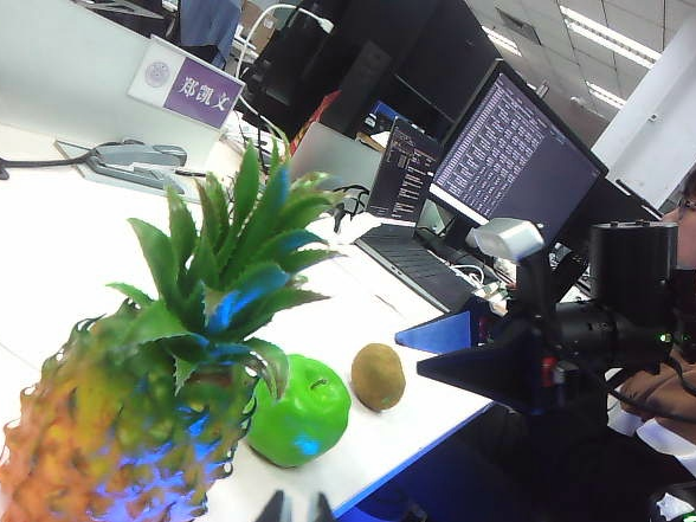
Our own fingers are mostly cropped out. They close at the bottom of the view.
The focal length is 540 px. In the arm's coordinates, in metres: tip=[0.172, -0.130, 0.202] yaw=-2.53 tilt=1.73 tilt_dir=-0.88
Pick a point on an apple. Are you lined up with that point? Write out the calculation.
Apple: pixel (301, 410)
Spot straight below the gripper: below the image
Gap right in the image ≈ 0.040 m
Gap up in the image ≈ 0.255 m
Image right, in the arm's axes = (cos(yaw), sin(yaw)) = (cos(-2.53), sin(-2.53)) = (-0.819, -0.574)
Image up, in the arm's axes = (-sin(yaw), cos(yaw)) = (0.574, -0.819)
Move = gap right × image right + gap up × image up = 0.040 × (-0.819, -0.574) + 0.255 × (0.574, -0.819) = (0.114, -0.232) m
Goal = tip + move = (0.172, -0.130) + (0.114, -0.232) = (0.286, -0.362) m
Length of the move = √(0.114² + (-0.232)²) = 0.258 m
Lined up (within 0.02 m)? 0.258 ≥ 0.02, so no
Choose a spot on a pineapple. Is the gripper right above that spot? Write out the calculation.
Pineapple: pixel (116, 437)
Spot straight below the gripper: below the image
Gap right in the image ≈ -0.047 m
Gap up in the image ≈ 0.105 m
Image right, in the arm's axes = (cos(yaw), sin(yaw)) = (cos(-2.53), sin(-2.53)) = (-0.819, -0.574)
Image up, in the arm's axes = (-sin(yaw), cos(yaw)) = (0.574, -0.819)
Move = gap right × image right + gap up × image up = -0.047 × (-0.819, -0.574) + 0.105 × (0.574, -0.819) = (0.099, -0.059) m
Goal = tip + move = (0.172, -0.130) + (0.099, -0.059) = (0.271, -0.189) m
Length of the move = √(0.099² + (-0.059)²) = 0.115 m
Lined up (within 0.02 m)? 0.115 ≥ 0.02, so no
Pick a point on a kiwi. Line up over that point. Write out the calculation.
Kiwi: pixel (379, 377)
Spot straight below the gripper: below the image
Gap right in the image ≈ 0.120 m
Gap up in the image ≈ 0.402 m
Image right, in the arm's axes = (cos(yaw), sin(yaw)) = (cos(-2.53), sin(-2.53)) = (-0.819, -0.574)
Image up, in the arm's axes = (-sin(yaw), cos(yaw)) = (0.574, -0.819)
Move = gap right × image right + gap up × image up = 0.120 × (-0.819, -0.574) + 0.402 × (0.574, -0.819) = (0.132, -0.398) m
Goal = tip + move = (0.172, -0.130) + (0.132, -0.398) = (0.304, -0.528) m
Length of the move = √(0.132² + (-0.398)²) = 0.419 m
Lined up before moving (within 0.02 m)? 0.419 ≥ 0.02, so no
